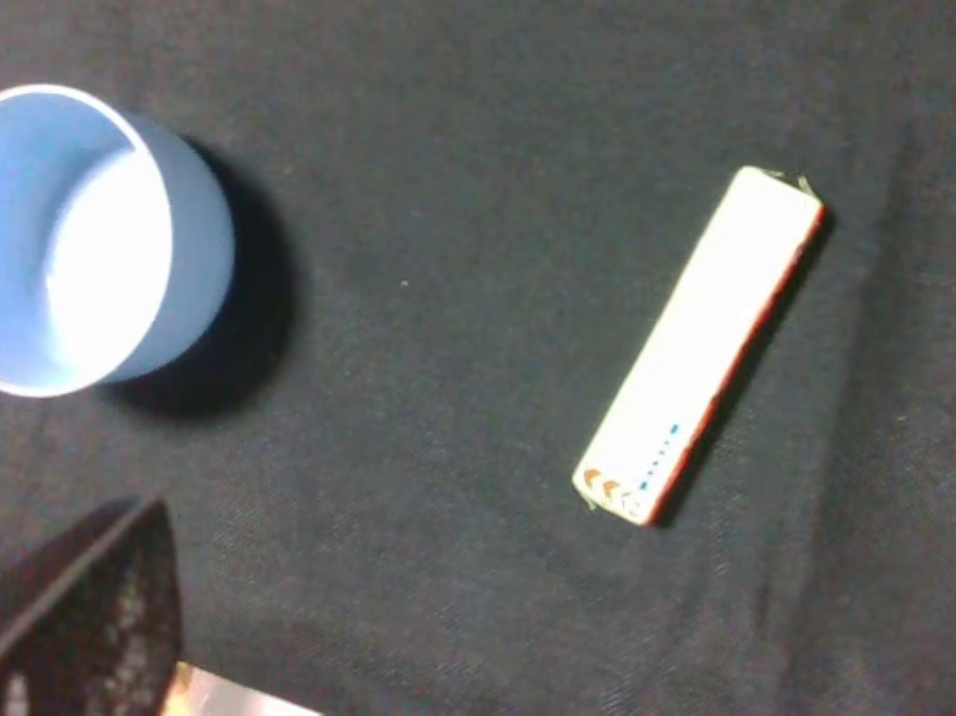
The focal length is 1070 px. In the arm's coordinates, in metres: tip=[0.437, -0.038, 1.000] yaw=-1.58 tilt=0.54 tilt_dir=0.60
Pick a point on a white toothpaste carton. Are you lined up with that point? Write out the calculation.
White toothpaste carton: pixel (702, 348)
Going straight down, the gripper lands at: (777, 407)
Gap right in the picture ≈ -0.023 m
Gap up in the picture ≈ 0.021 m
Picture right, in the arm's axes = (cos(yaw), sin(yaw)) = (cos(-1.58), sin(-1.58)) = (-0.009, -1.000)
Picture up, in the arm's axes = (-sin(yaw), cos(yaw)) = (1.000, -0.009)
Move = gap right × picture right + gap up × picture up = -0.023 × (-0.009, -1.000) + 0.021 × (1.000, -0.009) = (0.021, 0.023) m
Target = tip + move = (0.437, -0.038) + (0.021, 0.023) = (0.458, -0.015) m
Distance to move = √(0.021² + 0.023²) = 0.031 m
Lined up (within 0.02 m)? 0.031 ≥ 0.02, so no
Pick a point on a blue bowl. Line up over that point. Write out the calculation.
Blue bowl: pixel (201, 247)
Going straight down, the gripper lands at: (777, 407)
Gap right in the picture ≈ -0.205 m
Gap up in the picture ≈ 0.057 m
Picture right, in the arm's axes = (cos(yaw), sin(yaw)) = (cos(-1.58), sin(-1.58)) = (-0.009, -1.000)
Picture up, in the arm's axes = (-sin(yaw), cos(yaw)) = (1.000, -0.009)
Move = gap right × picture right + gap up × picture up = -0.205 × (-0.009, -1.000) + 0.057 × (1.000, -0.009) = (0.059, 0.204) m
Target = tip + move = (0.437, -0.038) + (0.059, 0.204) = (0.496, 0.166) m
Distance to move = √(0.059² + 0.204²) = 0.212 m
Lined up before the move (within 0.02 m)? 0.212 ≥ 0.02, so no
